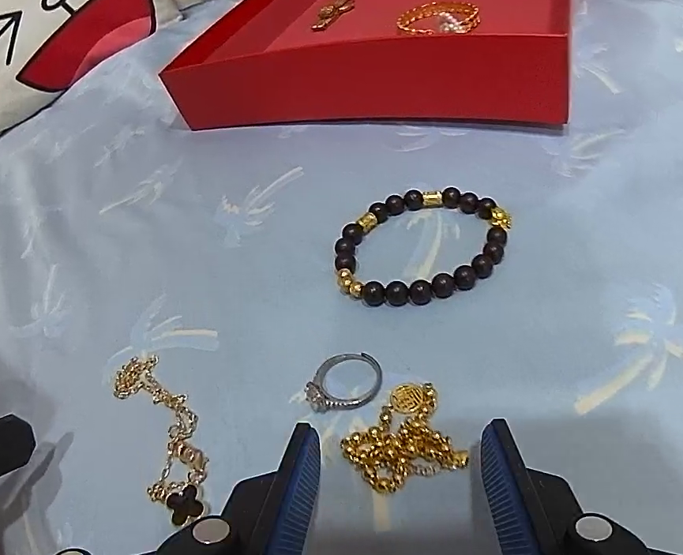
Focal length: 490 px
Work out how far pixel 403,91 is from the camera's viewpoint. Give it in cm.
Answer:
approximately 23.3 cm
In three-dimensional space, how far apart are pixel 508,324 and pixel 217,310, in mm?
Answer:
approximately 107 mm
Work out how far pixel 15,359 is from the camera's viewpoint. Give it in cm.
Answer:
approximately 19.4 cm
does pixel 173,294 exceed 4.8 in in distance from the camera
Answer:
yes
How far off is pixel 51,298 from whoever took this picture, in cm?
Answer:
approximately 21.8 cm
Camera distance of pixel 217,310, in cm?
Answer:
approximately 18.5 cm
